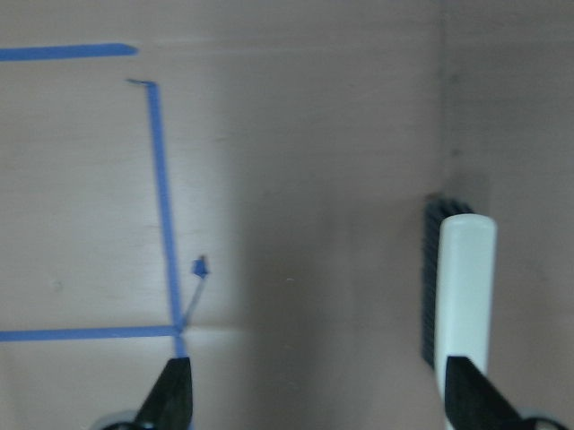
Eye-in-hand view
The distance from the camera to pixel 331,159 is 348 mm.
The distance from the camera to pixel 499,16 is 330 mm.
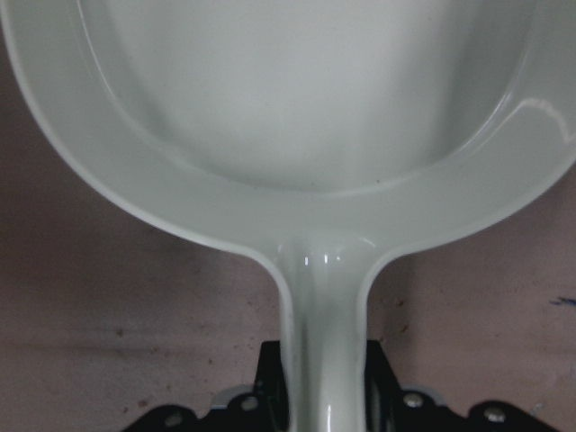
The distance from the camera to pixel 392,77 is 192 mm.
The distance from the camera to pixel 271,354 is 145 mm.
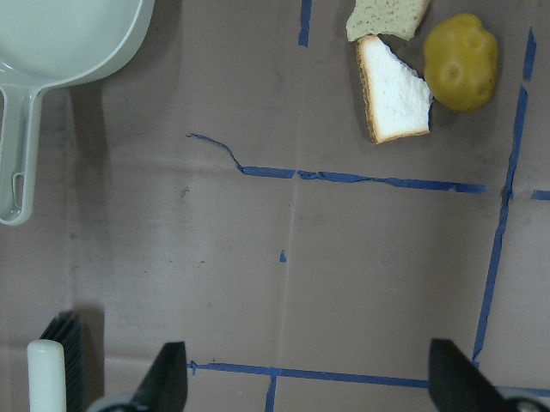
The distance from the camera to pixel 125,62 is 412 mm.
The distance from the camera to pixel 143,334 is 477 mm.
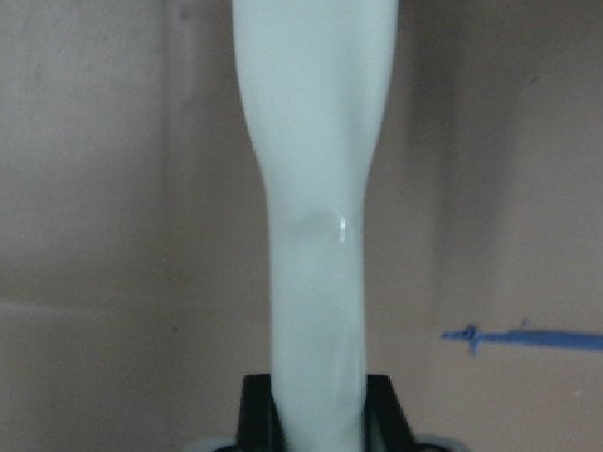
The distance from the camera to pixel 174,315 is 295 mm.
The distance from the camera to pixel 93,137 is 262 mm.
